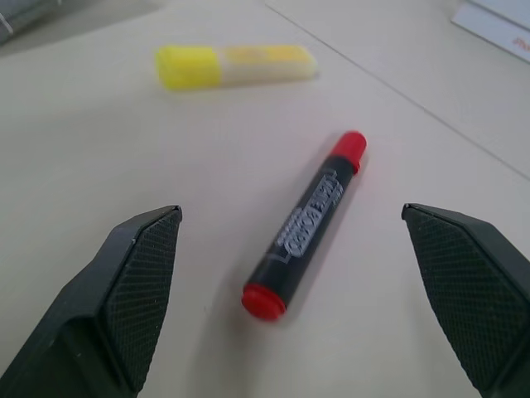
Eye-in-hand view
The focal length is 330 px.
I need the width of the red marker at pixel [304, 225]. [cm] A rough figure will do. around 2 cm
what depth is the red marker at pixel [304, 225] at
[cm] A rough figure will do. around 14 cm
